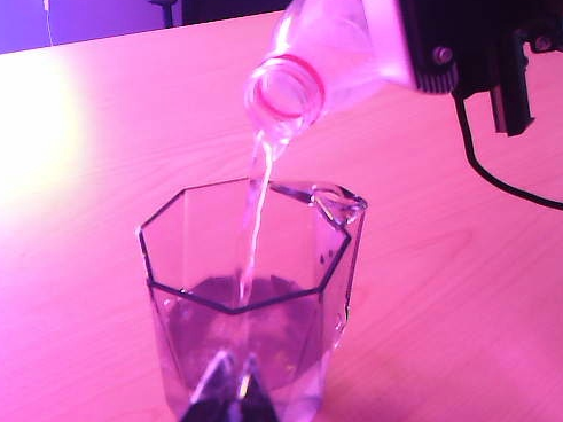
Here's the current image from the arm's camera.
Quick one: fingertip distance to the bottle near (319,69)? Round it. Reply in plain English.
From the end effector fingertips to the bottle near (319,69) it is 15 centimetres.
